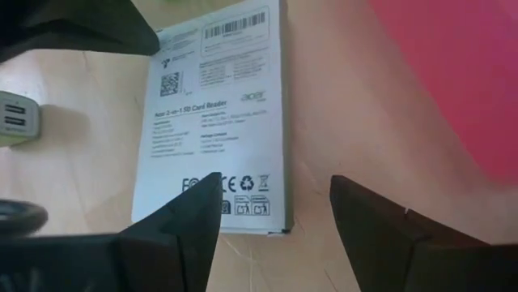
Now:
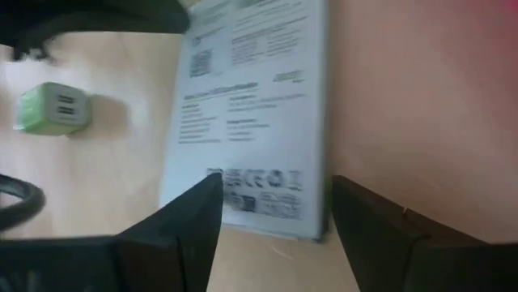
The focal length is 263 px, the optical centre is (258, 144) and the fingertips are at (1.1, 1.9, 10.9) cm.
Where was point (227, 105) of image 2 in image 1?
[199, 121]
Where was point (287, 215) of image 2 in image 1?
[259, 213]
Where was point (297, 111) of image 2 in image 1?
[263, 125]
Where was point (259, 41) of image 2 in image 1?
[226, 66]
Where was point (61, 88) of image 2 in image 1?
[12, 98]
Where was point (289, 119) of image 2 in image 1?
[256, 133]
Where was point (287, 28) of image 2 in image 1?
[251, 56]
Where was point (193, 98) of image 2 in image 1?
[164, 115]
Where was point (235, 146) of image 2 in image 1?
[208, 157]
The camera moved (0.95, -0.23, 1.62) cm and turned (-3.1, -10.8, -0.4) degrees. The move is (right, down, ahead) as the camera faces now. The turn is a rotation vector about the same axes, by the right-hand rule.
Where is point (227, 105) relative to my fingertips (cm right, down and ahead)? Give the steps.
Match in image 1: (199, 121)
Lens distortion: small
Without the rotation = (199, 121) rotated by (3.1, 10.8, 0.4) degrees = (250, 107)
Shift in x = 250 − 227 = 23 px
Pixels from centre = 250 − 258 = -8 px
Depth = (focal length × move right − pixels from centre × move ahead) / shift = (263 × 0.95 − (-8) × 1.62) / 23 = (249.85 − (-12.96)) / 23 = 262.81 / 23 = 11.4 cm
Right of the camera = (x − centre x) × depth / focal length = (227 − 258) × 11.4 / 263 = -1.3 cm
Down from the camera = (y − centre y) × depth / focal length = (105 − 144) × 11.4 / 263 = -1.7 cm
Offset = (right, down, depth) − fingertips = (-1.3, -1.7, 11.4) − (1.1, 1.9, 10.9) = (-2.4, -3.6, 0.5) cm
Would the fingertips close on that exact spot? no
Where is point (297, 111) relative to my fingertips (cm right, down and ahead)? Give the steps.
Match in image 1: (263, 125)
Lens distortion: small
Without the rotation = (263, 125) rotated by (3.1, 10.8, 0.4) degrees = (314, 110)
Shift in x = 314 − 297 = 17 px
Pixels from centre = 314 − 258 = 56 px
Depth = (focal length × move right − pixels from centre × move ahead) / shift = (263 × 0.95 − 56 × 1.62) / 17 = (249.85 − 90.72) / 17 = 159.13 / 17 = 9.4 cm
Right of the camera = (x − centre x) × depth / focal length = (297 − 258) × 9.4 / 263 = 1.4 cm
Down from the camera = (y − centre y) × depth / focal length = (111 − 144) × 9.4 / 263 = -1.2 cm
Offset = (right, down, depth) − fingertips = (1.4, -1.2, 9.4) − (1.1, 1.9, 10.9) = (0.3, -3.1, -1.5) cm
Would the fingertips close on that exact spot? no
